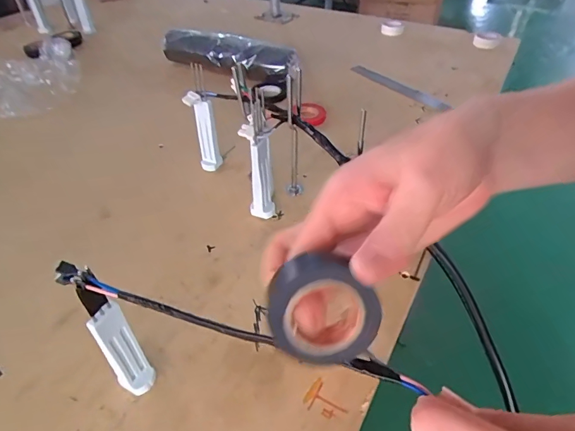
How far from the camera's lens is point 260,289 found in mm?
413

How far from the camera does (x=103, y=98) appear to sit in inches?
31.22

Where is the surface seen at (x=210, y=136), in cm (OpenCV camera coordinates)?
(-10.2, -10.5, 55.2)

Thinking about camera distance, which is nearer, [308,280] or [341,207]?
[308,280]

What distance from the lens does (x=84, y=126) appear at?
775mm

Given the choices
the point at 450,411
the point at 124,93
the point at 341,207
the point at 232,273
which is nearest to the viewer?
the point at 450,411

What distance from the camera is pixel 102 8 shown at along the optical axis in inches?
49.08

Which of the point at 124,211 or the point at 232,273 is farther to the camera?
the point at 124,211

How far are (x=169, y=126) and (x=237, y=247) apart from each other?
1.548 feet

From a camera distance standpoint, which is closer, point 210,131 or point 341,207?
point 341,207

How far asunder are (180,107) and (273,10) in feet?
1.55

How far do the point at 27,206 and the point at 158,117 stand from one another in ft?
1.29

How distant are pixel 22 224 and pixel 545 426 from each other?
508 mm

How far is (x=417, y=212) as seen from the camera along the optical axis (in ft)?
0.63

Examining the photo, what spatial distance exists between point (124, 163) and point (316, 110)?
408 mm

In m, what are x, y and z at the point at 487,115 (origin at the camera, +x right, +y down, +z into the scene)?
(0.110, -0.055, 0.228)

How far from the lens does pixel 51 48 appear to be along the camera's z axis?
34.09 inches

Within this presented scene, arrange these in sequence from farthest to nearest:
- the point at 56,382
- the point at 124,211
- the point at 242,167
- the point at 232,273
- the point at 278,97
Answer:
the point at 278,97, the point at 242,167, the point at 124,211, the point at 232,273, the point at 56,382

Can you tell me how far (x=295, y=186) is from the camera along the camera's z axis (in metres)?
0.53

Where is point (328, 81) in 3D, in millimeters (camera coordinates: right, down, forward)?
(92, -304, 941)

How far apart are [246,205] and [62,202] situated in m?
0.22

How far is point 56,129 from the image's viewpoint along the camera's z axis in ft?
2.44

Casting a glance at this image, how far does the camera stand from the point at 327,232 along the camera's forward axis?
21.2cm
